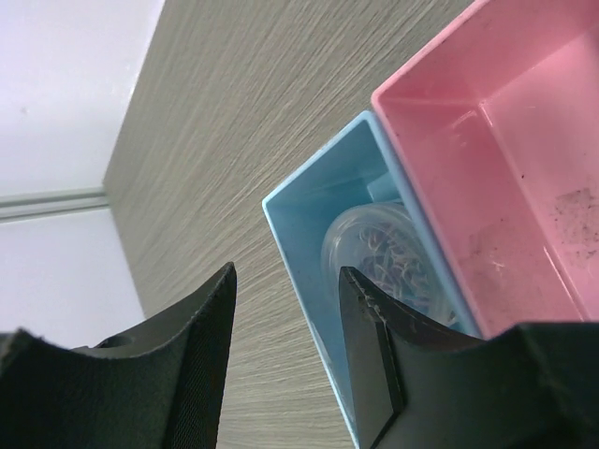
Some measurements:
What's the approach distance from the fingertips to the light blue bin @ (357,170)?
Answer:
Approx. 4.9 centimetres.
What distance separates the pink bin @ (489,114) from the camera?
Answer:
Approx. 15.2 centimetres.
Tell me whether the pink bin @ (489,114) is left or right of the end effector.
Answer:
Right.
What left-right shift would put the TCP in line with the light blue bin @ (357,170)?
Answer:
3.0 centimetres to the right.
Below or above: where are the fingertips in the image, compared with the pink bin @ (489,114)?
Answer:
Below.
